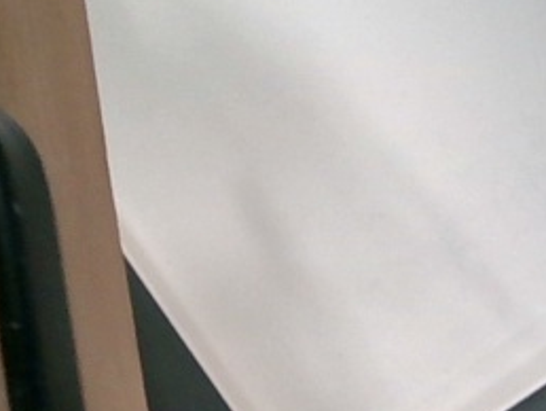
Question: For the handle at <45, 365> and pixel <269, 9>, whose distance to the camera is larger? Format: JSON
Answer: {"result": "pixel <269, 9>"}

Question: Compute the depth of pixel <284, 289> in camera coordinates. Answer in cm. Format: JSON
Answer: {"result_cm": 39.1}

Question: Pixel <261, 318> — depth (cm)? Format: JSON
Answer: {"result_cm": 39.4}

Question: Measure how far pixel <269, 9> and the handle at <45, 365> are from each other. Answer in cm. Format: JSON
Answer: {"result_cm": 29.3}

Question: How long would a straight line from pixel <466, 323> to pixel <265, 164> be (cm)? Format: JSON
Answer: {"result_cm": 12.1}

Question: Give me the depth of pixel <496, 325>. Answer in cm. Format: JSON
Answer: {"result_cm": 36.3}

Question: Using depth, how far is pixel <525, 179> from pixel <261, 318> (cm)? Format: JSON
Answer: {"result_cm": 14.1}

